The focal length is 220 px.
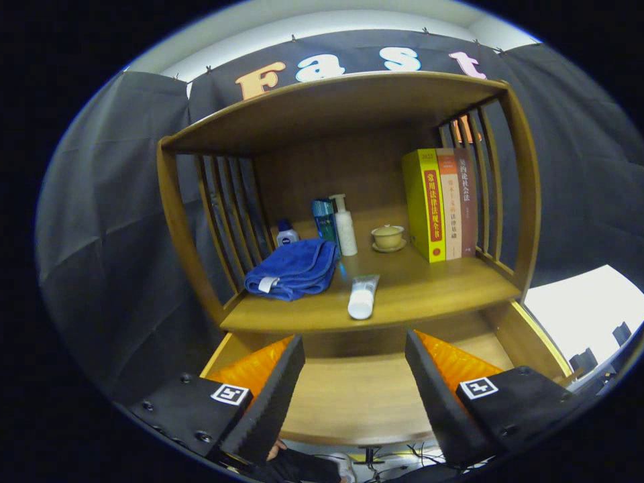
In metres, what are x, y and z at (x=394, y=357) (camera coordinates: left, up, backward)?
(-0.127, -0.249, -0.338)

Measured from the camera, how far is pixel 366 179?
0.582 metres

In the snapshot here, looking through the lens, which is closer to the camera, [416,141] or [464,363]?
[464,363]

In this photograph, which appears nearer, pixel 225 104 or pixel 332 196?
pixel 332 196

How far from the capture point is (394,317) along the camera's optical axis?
30.5 centimetres

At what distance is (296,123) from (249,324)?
488 millimetres

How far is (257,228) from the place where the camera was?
65.3cm

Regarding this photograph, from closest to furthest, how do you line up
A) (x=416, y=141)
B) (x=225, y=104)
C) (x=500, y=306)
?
(x=500, y=306) → (x=416, y=141) → (x=225, y=104)

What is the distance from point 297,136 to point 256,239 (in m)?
0.351

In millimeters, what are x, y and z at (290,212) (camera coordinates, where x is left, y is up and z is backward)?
(95, 98, -651)

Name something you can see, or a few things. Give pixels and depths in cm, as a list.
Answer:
- worktop (427,288): 36.1 cm
- soft blue towel (293,268): 43.8 cm

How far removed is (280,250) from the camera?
527 mm

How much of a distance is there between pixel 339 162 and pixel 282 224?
25.9 centimetres

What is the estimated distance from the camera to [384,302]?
0.356 m

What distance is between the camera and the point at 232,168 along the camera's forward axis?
0.561 metres

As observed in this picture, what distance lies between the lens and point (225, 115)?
0.966 feet

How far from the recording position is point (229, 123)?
34.2 centimetres

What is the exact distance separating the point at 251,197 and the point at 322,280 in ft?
1.271
